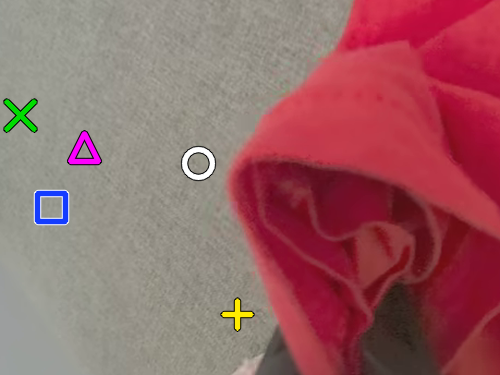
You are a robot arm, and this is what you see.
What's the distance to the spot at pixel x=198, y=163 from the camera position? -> Somewhere near 8.2 inches.
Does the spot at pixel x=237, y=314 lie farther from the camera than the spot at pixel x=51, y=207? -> Nope
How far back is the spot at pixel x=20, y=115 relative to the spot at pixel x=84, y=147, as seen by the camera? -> 1.6 inches.
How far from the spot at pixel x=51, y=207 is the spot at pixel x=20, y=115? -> Best guess: 2.2 inches.
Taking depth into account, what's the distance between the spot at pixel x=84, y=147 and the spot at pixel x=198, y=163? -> Around 2.9 inches, point to point.
